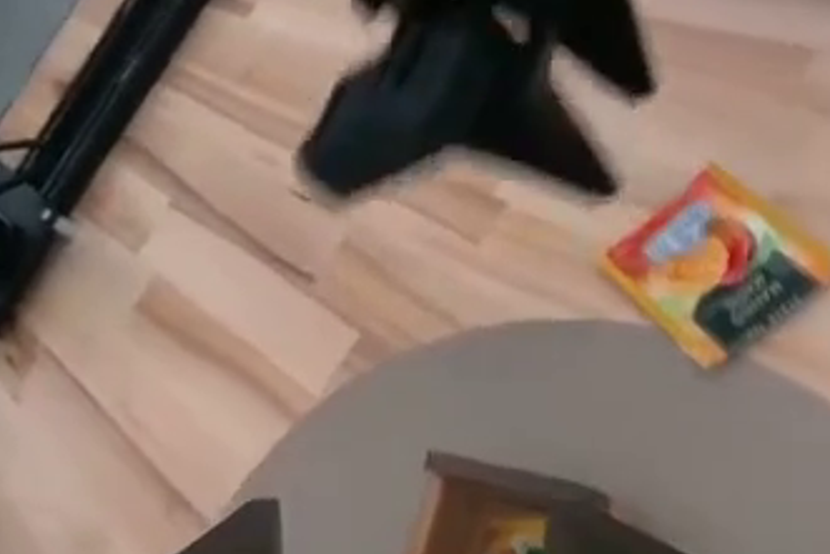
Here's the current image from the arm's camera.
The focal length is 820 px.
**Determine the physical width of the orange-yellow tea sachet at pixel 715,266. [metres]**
Best guess: 0.066 metres.

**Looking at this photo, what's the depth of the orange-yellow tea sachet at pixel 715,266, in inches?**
It's about 13.4 inches away.

